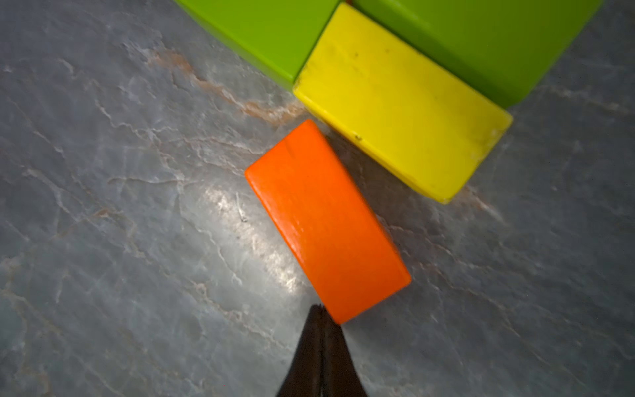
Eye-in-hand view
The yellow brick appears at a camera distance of 2.6 inches.
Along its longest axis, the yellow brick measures 2.3 inches.
